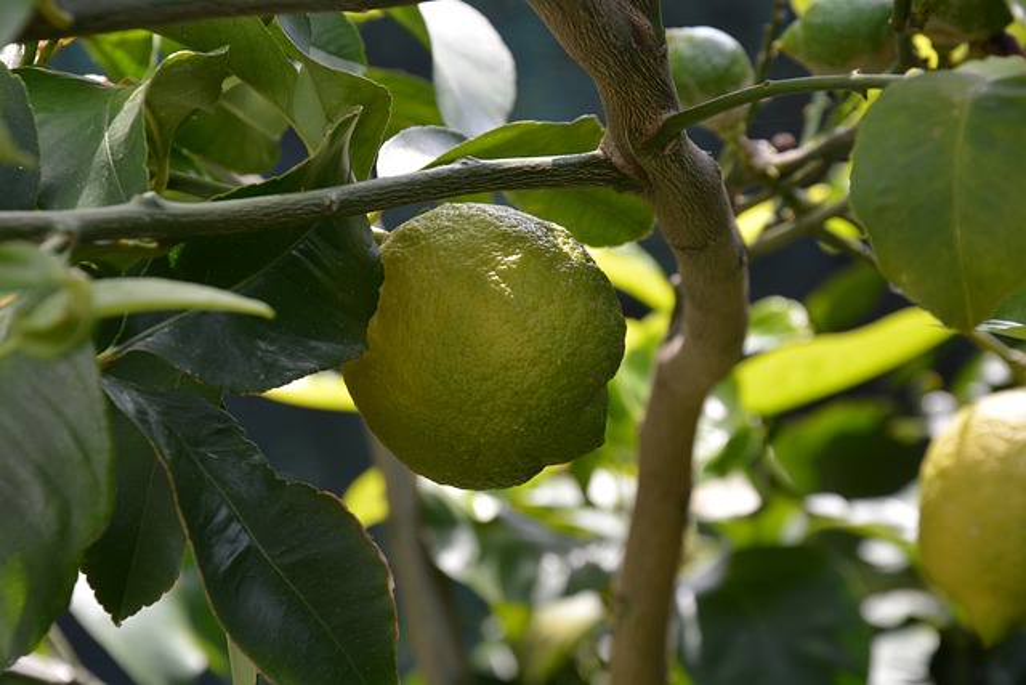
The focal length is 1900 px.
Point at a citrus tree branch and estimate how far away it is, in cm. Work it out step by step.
Position in the image: (763, 93)
Opposite edges: (648, 141), (898, 74)
Size in the image = sqrt((898 - 648)^2 + (141 - 74)^2) = 259 px
Actual size: about 6.0 cm
Distance = focal length * actual size / size in the image = 1900 * 6.0 / 259 = 44.0 cm
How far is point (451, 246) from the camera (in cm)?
49.2
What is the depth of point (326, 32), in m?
0.60
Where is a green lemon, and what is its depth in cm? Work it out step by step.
Position in the image: (488, 345)
Opposite edges: (472, 486), (504, 207)
Size in the image = sqrt((504 - 472)^2 + (486 - 207)^2) = 281 px
Actual size: about 7.2 cm
Distance = focal length * actual size / size in the image = 1900 * 7.2 / 281 = 48.7 cm
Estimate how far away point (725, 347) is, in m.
0.61
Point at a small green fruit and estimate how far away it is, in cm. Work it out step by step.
Position in the image: (709, 69)
Opposite edges: (686, 28), (736, 124)
Size in the image = sqrt((736 - 686)^2 + (124 - 28)^2) = 108 px
Actual size: about 3.6 cm
Distance = focal length * actual size / size in the image = 1900 * 3.6 / 108 = 63.3 cm
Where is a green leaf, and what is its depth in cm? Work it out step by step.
Position in the image: (279, 278)
Opposite edges: (180, 368), (363, 217)
Size in the image = sqrt((363 - 180)^2 + (368 - 217)^2) = 237 px
Actual size: about 5.8 cm
Distance = focal length * actual size / size in the image = 1900 * 5.8 / 237 = 46.5 cm
